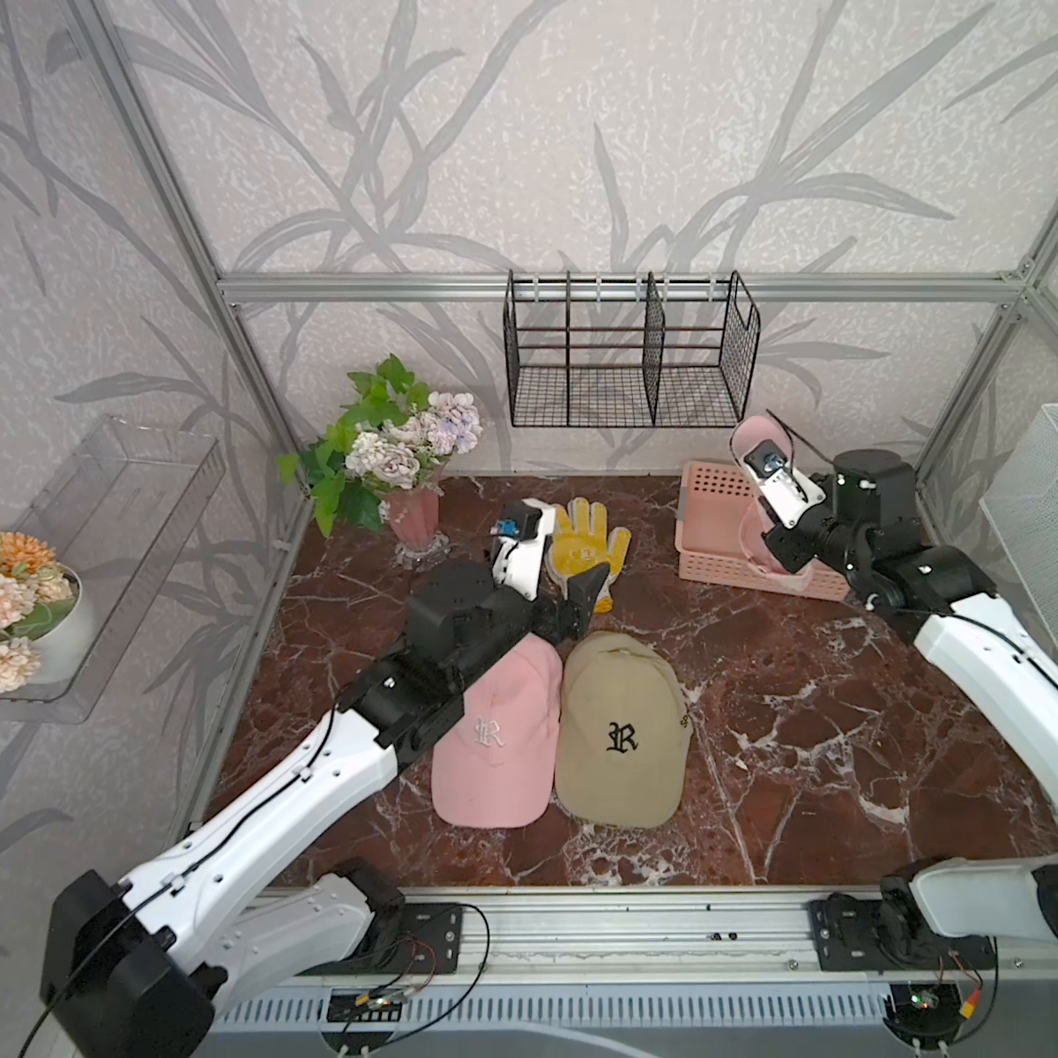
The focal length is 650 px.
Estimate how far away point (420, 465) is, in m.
0.854
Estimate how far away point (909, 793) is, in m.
0.861
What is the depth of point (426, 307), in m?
1.008
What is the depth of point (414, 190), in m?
0.878
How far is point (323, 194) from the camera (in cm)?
87.4
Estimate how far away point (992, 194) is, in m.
0.885
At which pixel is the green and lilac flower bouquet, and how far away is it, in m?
(394, 435), 0.866 m
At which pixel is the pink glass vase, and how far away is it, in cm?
(421, 546), 107.1 cm
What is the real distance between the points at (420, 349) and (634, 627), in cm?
56.9
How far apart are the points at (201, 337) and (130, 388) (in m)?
0.178
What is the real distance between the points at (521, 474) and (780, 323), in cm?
53.9
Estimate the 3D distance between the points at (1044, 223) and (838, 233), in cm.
27.9
